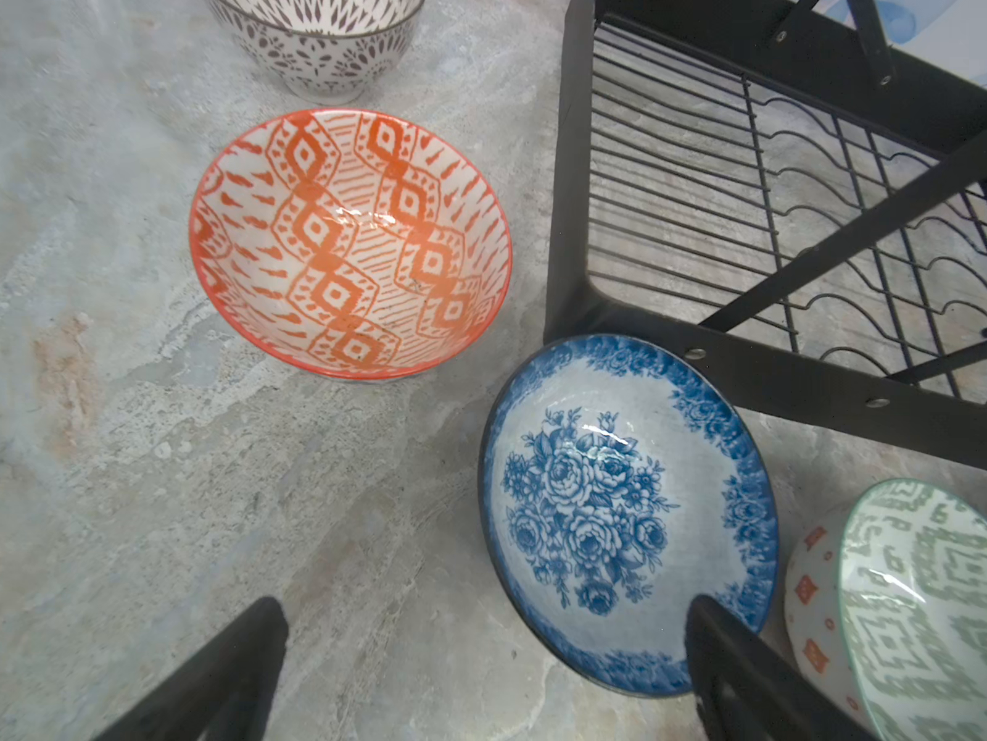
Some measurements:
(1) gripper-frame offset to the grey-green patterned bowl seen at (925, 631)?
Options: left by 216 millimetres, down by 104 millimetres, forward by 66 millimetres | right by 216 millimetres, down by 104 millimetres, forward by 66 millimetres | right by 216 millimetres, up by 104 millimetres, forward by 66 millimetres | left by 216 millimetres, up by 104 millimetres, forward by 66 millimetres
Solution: right by 216 millimetres, down by 104 millimetres, forward by 66 millimetres
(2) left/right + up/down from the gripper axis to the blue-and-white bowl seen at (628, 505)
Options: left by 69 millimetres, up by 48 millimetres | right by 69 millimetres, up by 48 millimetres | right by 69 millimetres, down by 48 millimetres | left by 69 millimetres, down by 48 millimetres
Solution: right by 69 millimetres, down by 48 millimetres
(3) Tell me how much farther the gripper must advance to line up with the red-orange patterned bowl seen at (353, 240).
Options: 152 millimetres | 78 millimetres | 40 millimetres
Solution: 152 millimetres
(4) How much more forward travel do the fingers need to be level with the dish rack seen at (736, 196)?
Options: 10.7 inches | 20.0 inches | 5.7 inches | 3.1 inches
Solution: 10.7 inches
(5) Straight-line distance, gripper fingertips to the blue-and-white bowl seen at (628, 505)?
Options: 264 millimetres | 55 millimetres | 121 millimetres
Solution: 121 millimetres
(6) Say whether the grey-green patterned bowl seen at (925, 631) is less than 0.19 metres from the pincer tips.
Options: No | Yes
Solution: No
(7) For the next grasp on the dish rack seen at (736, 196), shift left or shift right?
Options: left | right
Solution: right
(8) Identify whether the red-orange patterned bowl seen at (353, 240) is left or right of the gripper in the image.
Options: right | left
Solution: left
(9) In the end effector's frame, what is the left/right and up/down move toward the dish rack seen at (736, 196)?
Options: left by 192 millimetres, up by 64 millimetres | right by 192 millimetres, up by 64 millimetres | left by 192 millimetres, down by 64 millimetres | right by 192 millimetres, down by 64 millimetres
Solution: right by 192 millimetres, up by 64 millimetres
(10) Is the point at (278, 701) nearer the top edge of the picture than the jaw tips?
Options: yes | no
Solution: no
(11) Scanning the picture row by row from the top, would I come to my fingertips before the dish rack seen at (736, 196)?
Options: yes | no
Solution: no
